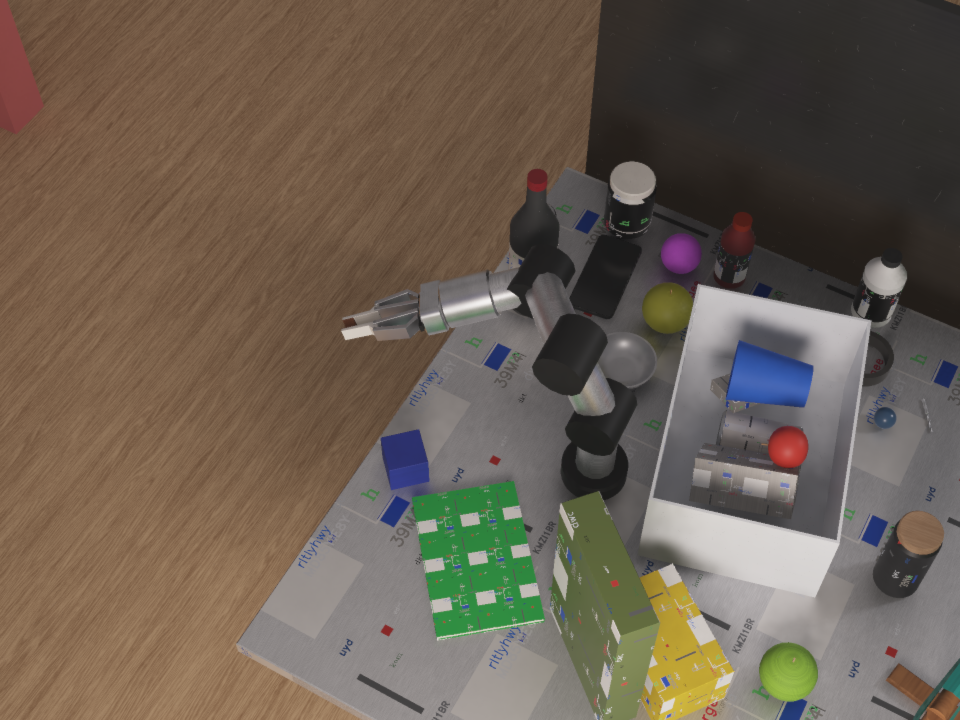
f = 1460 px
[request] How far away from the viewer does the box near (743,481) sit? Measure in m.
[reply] 2.07
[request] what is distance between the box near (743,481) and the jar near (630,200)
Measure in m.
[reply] 0.55
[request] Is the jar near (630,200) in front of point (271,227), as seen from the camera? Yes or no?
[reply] yes
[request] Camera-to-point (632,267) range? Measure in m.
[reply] 2.42
